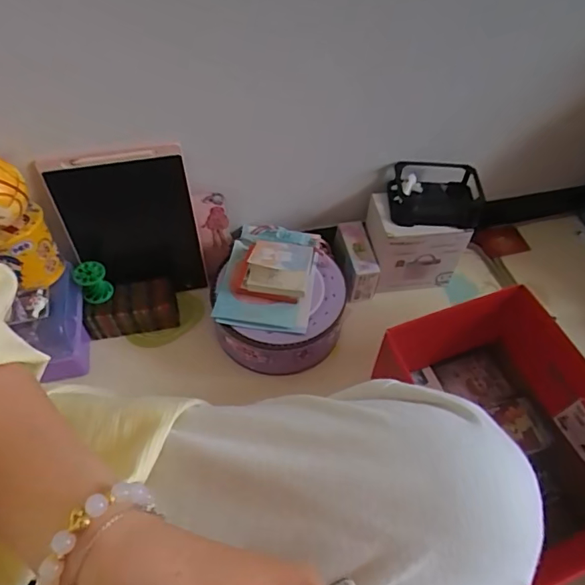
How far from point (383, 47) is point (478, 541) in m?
0.43

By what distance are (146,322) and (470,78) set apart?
1.870 feet

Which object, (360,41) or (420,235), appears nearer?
(360,41)

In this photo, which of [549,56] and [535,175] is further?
[535,175]

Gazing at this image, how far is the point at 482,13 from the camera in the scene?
45.8cm

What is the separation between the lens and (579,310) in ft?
2.69

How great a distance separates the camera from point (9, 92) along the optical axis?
0.57 metres

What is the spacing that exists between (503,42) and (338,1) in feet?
0.83

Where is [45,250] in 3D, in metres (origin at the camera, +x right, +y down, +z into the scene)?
(-0.336, -0.057, 0.664)

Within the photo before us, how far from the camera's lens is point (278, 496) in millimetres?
256

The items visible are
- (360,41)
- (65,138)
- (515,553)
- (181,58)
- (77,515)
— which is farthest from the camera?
(65,138)

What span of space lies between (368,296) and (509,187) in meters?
0.32

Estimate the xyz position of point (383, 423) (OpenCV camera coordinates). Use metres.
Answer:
(0.051, 0.074, 0.277)

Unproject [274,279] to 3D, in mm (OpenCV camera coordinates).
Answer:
(-26, -18, 690)

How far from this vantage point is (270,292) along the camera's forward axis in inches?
27.80

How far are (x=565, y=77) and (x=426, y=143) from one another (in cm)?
18.9

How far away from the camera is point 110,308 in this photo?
756 mm

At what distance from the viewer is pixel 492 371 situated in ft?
2.19

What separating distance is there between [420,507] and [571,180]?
0.81 m

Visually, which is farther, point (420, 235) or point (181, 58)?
point (420, 235)

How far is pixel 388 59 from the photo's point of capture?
0.51 meters

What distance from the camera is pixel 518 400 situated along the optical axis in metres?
0.62

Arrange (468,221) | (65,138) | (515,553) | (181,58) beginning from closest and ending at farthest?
(515,553) < (181,58) < (65,138) < (468,221)
